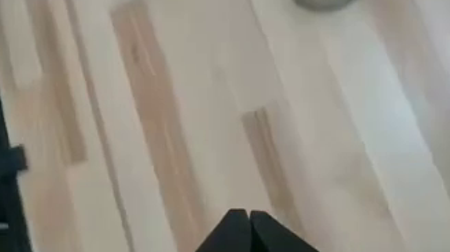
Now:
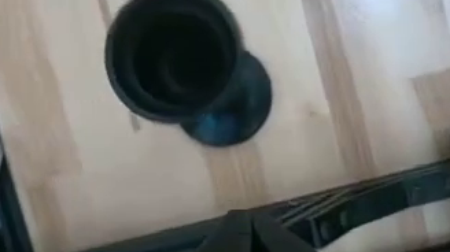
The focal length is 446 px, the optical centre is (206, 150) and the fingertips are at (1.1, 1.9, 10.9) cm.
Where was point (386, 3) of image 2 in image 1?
[343, 215]
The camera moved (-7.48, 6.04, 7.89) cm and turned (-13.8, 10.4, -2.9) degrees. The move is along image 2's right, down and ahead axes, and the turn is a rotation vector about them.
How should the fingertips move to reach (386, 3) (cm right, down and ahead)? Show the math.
Match in image 1: (343, 215)
Lens distortion: small
Corrected for the turn = (343, 215) rotated by (13.8, -10.4, 2.9) degrees = (257, 111)
Shift in x = 257 - 386 = -129 px
Pixels from centre = 257 - 206 = 51 px
Depth = (focal length · move right - pixels from centre · move ahead) / shift = (446 · (-7.48) - 51 · 7.89) / (-129) = (-3336.08 - 402.39) / (-129) = -3738.47 / (-129) = 29.0 cm
Right of the camera = (x - centre x) · depth / focal length = (386 - 206) · 29.0 / 446 = 11.7 cm
Down from the camera = (y - centre y) · depth / focal length = (3 - 150) · 29.0 / 446 = -9.6 cm
From the fingertips = (right, down, depth) - fingertips = (11.7, -9.6, 29.0) - (1.1, 1.9, 10.9) = (10.6, -11.5, 18.1) cm
If I closed now, would that point be between the fingertips? no
